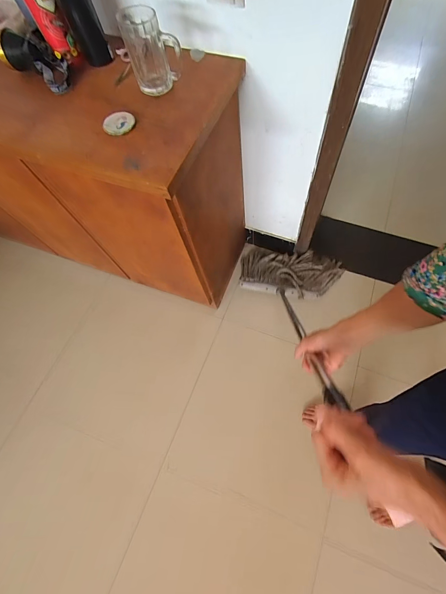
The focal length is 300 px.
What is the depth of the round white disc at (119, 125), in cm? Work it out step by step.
Opposite edges: (102, 124), (135, 124)
Physical size ≈ 7.2 cm
Size in pixels = 135 - 102 = 33 px
Distance = focal length × physical size / size in pixels = 300 × 7.2 / 33 = 65.5 cm
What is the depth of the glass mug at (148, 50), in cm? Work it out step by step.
Opposite edges: (136, 4), (165, 93)
Physical size ≈ 20.3 cm
Size in pixels = √((165 - 136)² + (93 - 4)²) = 94 px
Distance = focal length × physical size / size in pixels = 300 × 20.3 / 94 = 64.8 cm
